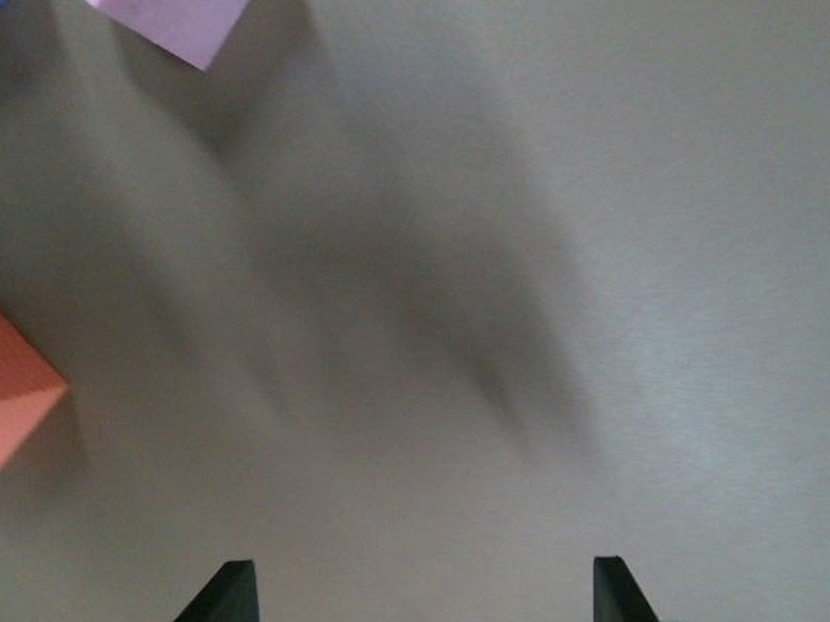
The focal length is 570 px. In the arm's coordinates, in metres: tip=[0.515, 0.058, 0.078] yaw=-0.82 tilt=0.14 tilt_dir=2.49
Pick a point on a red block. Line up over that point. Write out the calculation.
Red block: at (25, 387)
Where the gripper would land: (463, 467)
Error right in the image: about -0.189 m
Error up in the image: about 0.037 m
Image right, in the arm's axes = (cos(yaw), sin(yaw)) = (cos(-0.82), sin(-0.82)) = (0.682, -0.731)
Image up, in the arm's axes = (-sin(yaw), cos(yaw)) = (0.731, 0.682)
Move = error right * image right + error up * image up = -0.189 * (0.682, -0.731) + 0.037 * (0.731, 0.682) = (-0.102, 0.163) m
New position = tip + move = (0.515, 0.058) + (-0.102, 0.163) = (0.413, 0.221) m
Length of the move = sqrt((-0.102)^2 + 0.163^2) = 0.192 m
Lined up already (within 0.02 m)? 0.192 >= 0.02, so no
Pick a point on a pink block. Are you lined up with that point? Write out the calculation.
Pink block: at (189, 28)
Where the gripper would land: (463, 467)
Error right in the image: about -0.099 m
Error up in the image: about 0.177 m
Image right, in the arm's axes = (cos(yaw), sin(yaw)) = (cos(-0.82), sin(-0.82)) = (0.682, -0.731)
Image up, in the arm's axes = (-sin(yaw), cos(yaw)) = (0.731, 0.682)
Move = error right * image right + error up * image up = -0.099 * (0.682, -0.731) + 0.177 * (0.731, 0.682) = (0.062, 0.193) m
New position = tip + move = (0.515, 0.058) + (0.062, 0.193) = (0.577, 0.251) m
Length of the move = sqrt(0.062^2 + 0.193^2) = 0.203 m
Lined up (within 0.02 m)? 0.203 >= 0.02, so no
